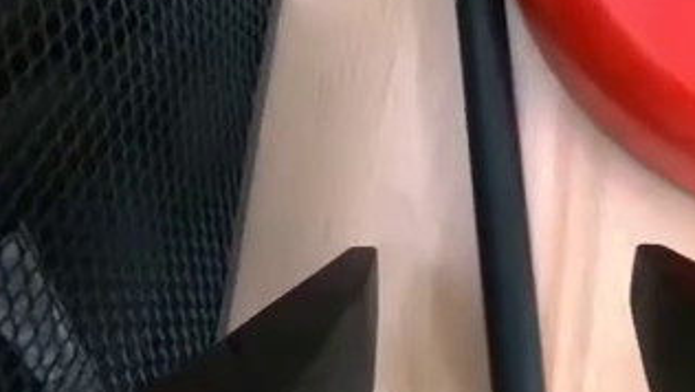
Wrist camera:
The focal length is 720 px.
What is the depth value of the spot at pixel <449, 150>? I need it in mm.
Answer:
139mm
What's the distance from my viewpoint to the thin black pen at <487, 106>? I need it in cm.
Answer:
13.1cm
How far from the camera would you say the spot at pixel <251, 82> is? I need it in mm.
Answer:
147mm
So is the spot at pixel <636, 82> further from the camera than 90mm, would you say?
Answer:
Yes
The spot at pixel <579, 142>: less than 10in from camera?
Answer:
Yes
